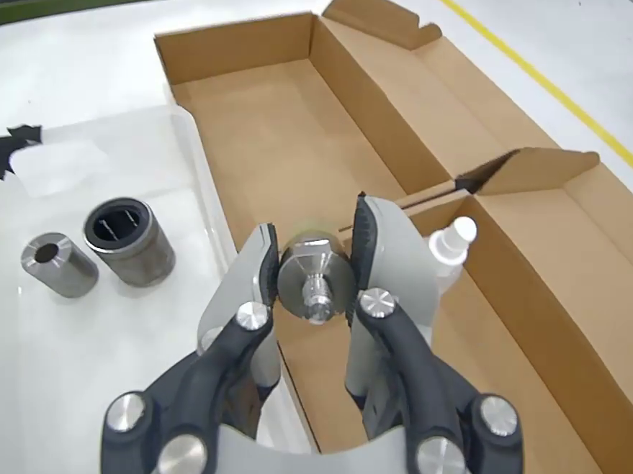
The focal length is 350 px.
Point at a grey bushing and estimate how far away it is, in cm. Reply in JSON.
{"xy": [58, 263], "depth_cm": 26.2}
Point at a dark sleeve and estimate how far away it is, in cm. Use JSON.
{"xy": [128, 244], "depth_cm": 25.5}
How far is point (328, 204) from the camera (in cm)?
37.7
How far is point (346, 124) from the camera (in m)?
0.446
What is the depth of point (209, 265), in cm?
33.0
